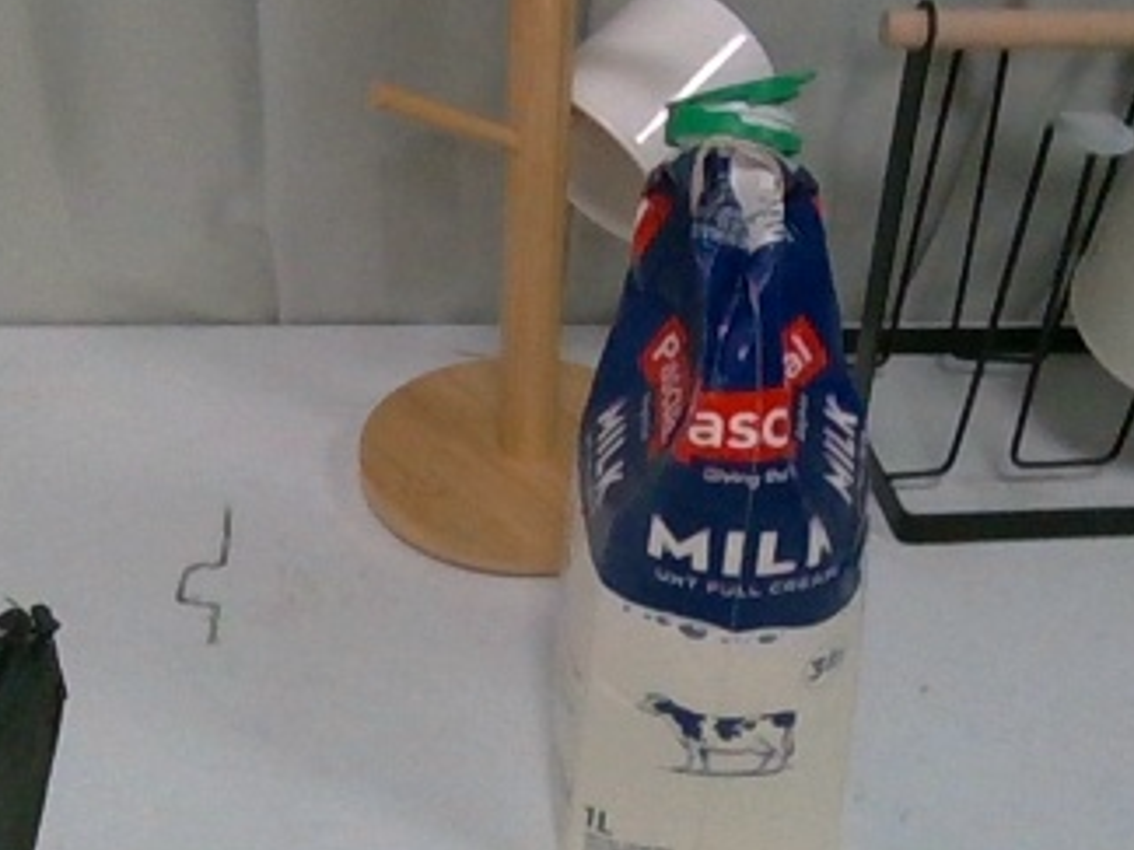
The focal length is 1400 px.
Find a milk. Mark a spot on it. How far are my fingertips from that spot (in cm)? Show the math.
Where the fingertips would meet: at (602, 624), depth: about 10.2 cm
Milk: at (722, 522), depth: about 30.1 cm
Ahead = object depth - fingertip depth = 30.1 - 10.2 = 19.9 cm
Right of the fingertips: about 4.3 cm
Down from the fingertips: about 2.0 cm
Total distance = sqrt(ahead^2 + right^2 + down^2) = sqrt(19.9^2 + 4.3^2 + 2.0^2) = 20.5 cm
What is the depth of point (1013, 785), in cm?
41.3
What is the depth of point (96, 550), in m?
0.495
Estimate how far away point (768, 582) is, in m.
0.306
